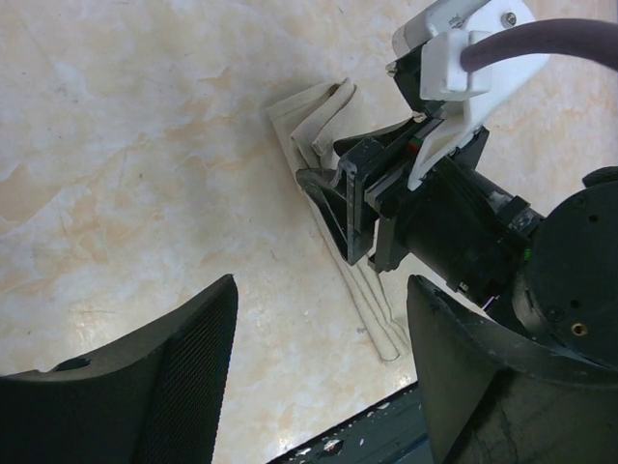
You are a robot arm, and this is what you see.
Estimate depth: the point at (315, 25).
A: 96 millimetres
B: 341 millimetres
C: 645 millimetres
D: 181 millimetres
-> B
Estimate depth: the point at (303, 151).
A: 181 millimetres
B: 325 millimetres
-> B
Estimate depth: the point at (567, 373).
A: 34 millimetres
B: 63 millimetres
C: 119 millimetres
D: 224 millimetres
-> B
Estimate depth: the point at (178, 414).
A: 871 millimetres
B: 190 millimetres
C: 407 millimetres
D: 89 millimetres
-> D
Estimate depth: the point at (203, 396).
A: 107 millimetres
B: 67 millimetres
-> A
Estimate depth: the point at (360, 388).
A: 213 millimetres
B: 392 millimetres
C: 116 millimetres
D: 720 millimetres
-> B
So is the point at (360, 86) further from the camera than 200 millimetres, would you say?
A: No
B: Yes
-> B
